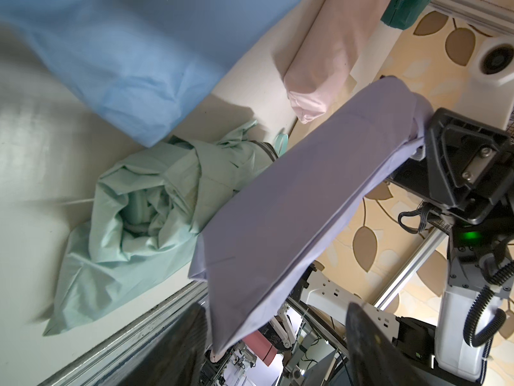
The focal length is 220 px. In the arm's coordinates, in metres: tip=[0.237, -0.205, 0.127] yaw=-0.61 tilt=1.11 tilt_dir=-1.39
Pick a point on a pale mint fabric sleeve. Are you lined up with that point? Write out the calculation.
Pale mint fabric sleeve: pixel (162, 192)
Where the gripper would land if it went straight down: (182, 236)
Error right in the picture ≈ 0.011 m (measured parallel to the ground, though from here the point appears left of the landing spot)
Error up in the picture ≈ 0.011 m
Picture right, in the arm's axes = (cos(yaw), sin(yaw)) = (cos(-0.61), sin(-0.61)) = (0.820, -0.573)
Picture up, in the arm's axes = (-sin(yaw), cos(yaw)) = (0.573, 0.820)
Move = error right × picture right + error up × picture up = 0.011 × (0.820, -0.573) + 0.011 × (0.573, 0.820) = (0.015, 0.003) m
Target = tip + move = (0.237, -0.205) + (0.015, 0.003) = (0.252, -0.202) m
Distance to move = √(0.015² + 0.003²) = 0.015 m
Lined up (within 0.02 m)? 0.015 < 0.02, so yes
